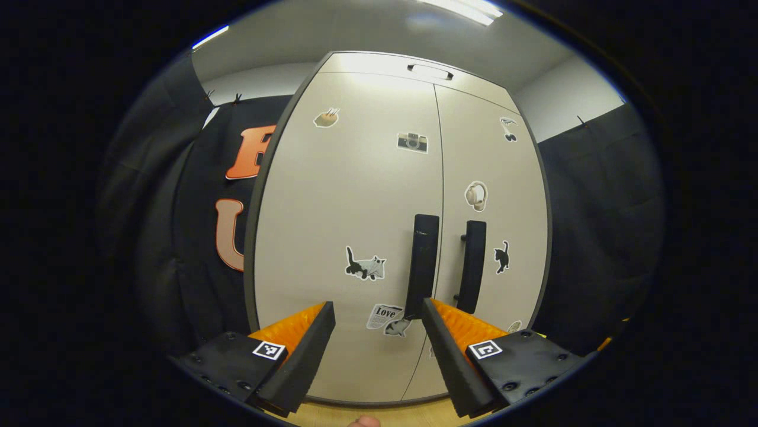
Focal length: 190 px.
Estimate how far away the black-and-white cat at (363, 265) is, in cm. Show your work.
Actual size ≈ 5.4 cm
Edge pixels: (346, 260), (384, 273)
Apparent size = √((384 − 346)² + (273 − 260)²) = 40 px
Distance = focal length × actual size / apparent size = 190 × 5.4 / 40 = 25.6 cm
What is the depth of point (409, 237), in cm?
25.0
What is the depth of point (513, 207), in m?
0.271
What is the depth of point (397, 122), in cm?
27.9
